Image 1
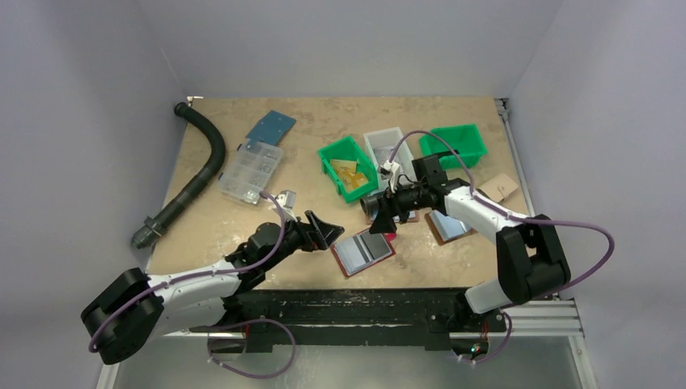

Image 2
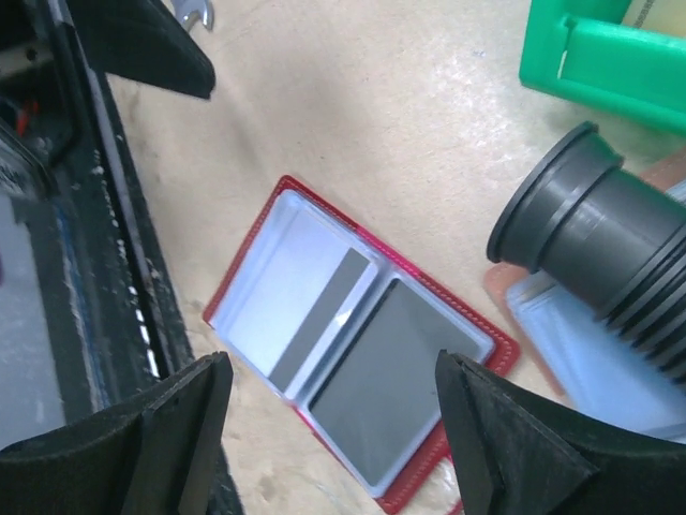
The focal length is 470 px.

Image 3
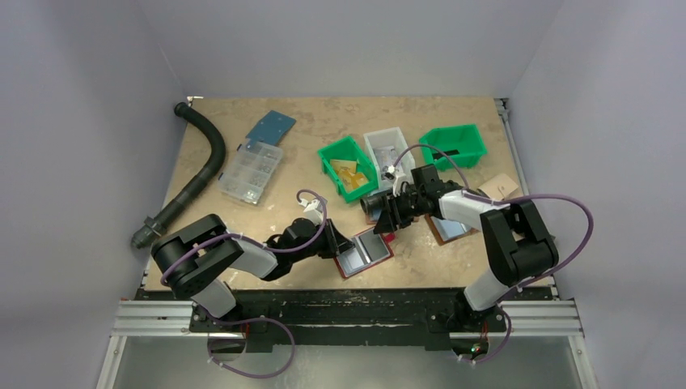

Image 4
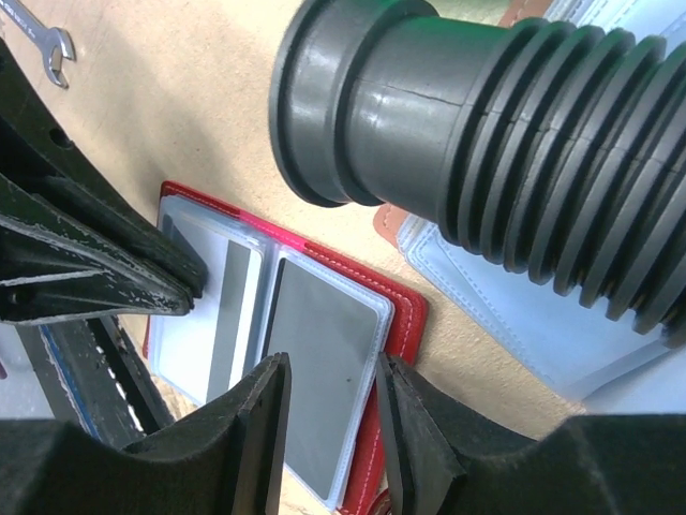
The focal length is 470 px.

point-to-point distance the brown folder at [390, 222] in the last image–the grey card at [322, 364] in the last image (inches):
2.5
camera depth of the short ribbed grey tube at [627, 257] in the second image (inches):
5.1
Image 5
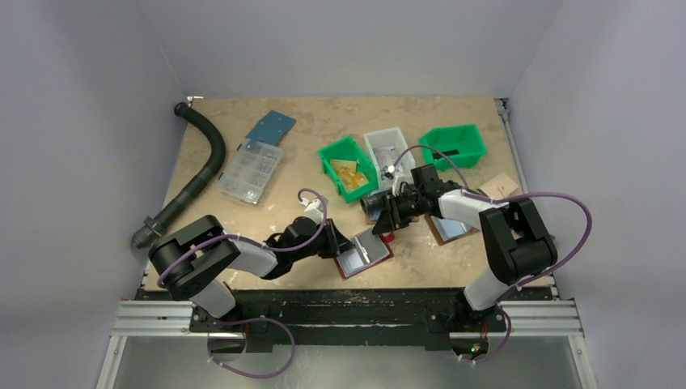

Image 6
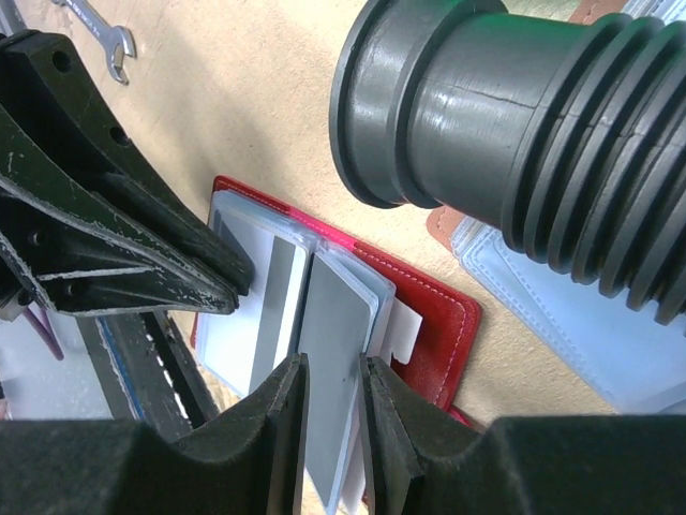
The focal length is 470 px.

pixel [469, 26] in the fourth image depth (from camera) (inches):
3.4
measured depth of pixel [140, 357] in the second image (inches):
12.8
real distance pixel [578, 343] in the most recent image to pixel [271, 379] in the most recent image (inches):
3.1
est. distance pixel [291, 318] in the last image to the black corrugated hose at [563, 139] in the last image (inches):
5.8
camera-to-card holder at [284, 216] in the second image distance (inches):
9.8
